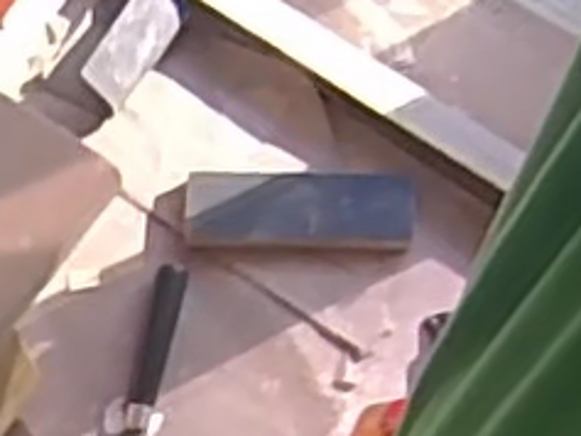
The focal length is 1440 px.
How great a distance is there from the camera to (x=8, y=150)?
0.558m

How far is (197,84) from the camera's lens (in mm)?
1141

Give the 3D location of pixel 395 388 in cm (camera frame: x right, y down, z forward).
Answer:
(7.9, 12.7, 107.7)

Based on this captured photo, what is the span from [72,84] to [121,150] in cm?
6.3

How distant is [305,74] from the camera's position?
1128mm

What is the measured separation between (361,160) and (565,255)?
31.01 inches

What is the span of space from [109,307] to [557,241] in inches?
30.40

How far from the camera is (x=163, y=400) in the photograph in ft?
3.493

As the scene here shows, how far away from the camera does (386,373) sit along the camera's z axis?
1.076 metres

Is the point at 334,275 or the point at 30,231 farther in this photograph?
the point at 334,275

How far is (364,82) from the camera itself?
1.116 m

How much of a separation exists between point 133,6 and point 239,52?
3.53 inches

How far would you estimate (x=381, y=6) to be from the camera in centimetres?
157.1

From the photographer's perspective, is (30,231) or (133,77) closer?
(30,231)

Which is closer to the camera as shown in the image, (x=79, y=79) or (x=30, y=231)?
(x=30, y=231)

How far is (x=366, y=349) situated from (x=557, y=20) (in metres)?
0.624

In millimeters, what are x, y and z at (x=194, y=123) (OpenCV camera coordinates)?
(-75, -74, 1133)

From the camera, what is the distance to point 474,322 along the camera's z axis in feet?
1.248

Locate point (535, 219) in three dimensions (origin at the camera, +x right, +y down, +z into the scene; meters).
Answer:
(0.060, 0.000, 0.351)

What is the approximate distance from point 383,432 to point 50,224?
1.392ft

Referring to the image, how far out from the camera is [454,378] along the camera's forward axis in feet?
1.262
